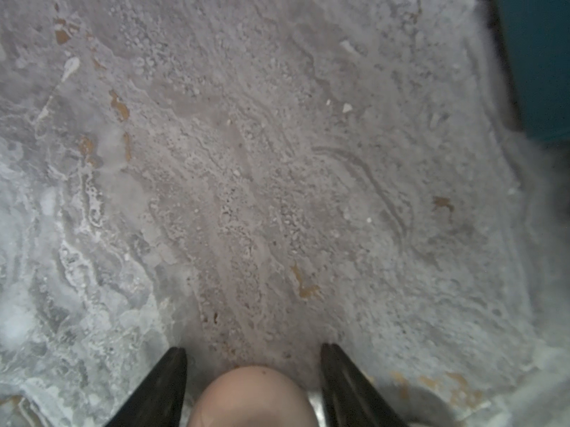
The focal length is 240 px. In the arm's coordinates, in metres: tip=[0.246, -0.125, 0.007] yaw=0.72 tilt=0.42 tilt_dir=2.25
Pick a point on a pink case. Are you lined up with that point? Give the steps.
Pink case: at (253, 399)
Where the gripper would land: (253, 353)
Error right in the image ≈ 0.000 m
Error up in the image ≈ -0.005 m
Image right, in the arm's axes = (cos(yaw), sin(yaw)) = (cos(0.72), sin(0.72)) = (0.752, 0.659)
Image up, in the arm's axes = (-sin(yaw), cos(yaw)) = (-0.659, 0.752)
Move = error right × image right + error up × image up = 0.000 × (0.752, 0.659) + (-0.005) × (-0.659, 0.752) = (0.003, -0.004) m
Goal = tip + move = (0.246, -0.125) + (0.003, -0.004) = (0.249, -0.129) m
Length of the move = √(0.003² + (-0.004)²) = 0.005 m
Lined up (within 0.02 m)? 0.005 < 0.02, so yes
